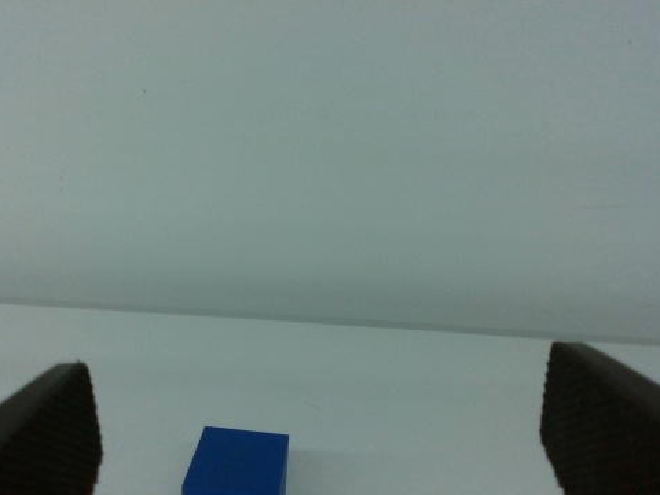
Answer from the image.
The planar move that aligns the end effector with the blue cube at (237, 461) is 0.043 m left and 0.174 m down.
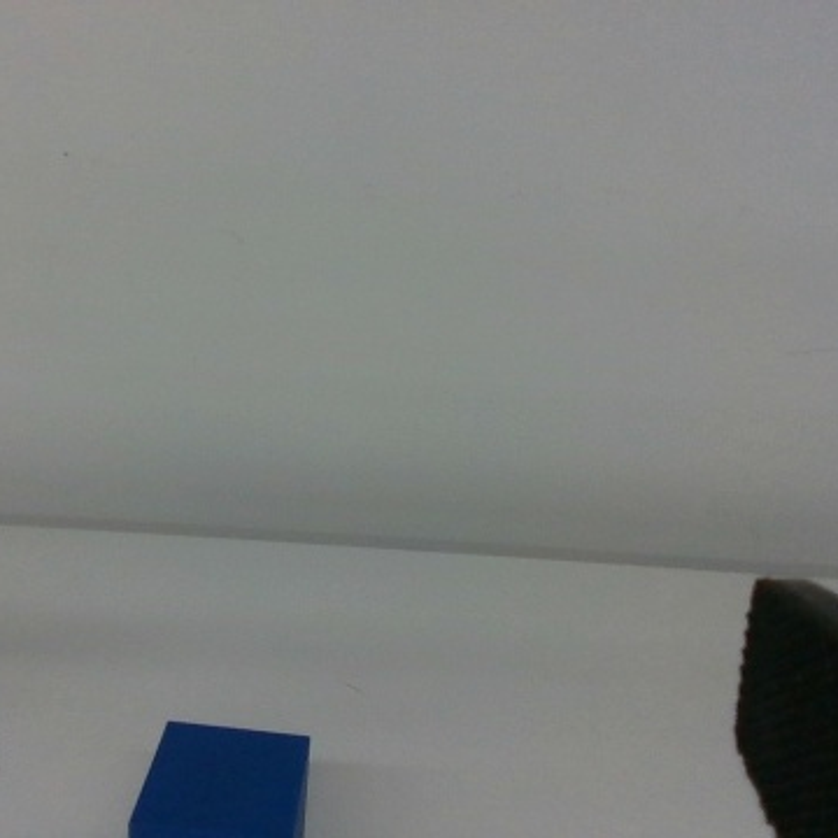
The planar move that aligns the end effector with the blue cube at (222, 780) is 0.043 m left and 0.174 m down.
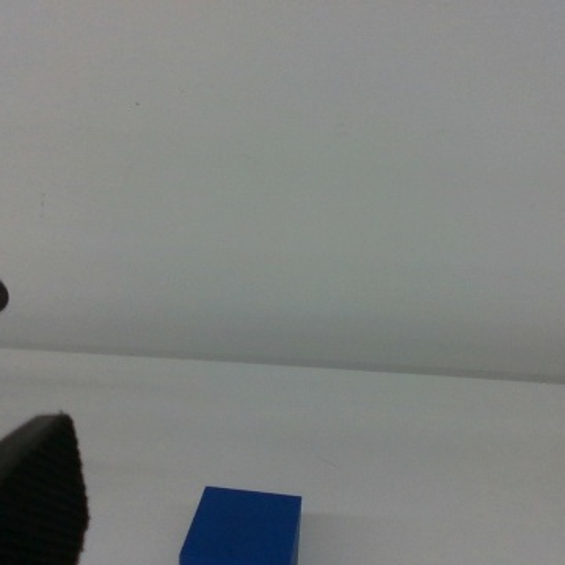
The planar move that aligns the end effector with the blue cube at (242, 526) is 0.042 m left and 0.173 m down.
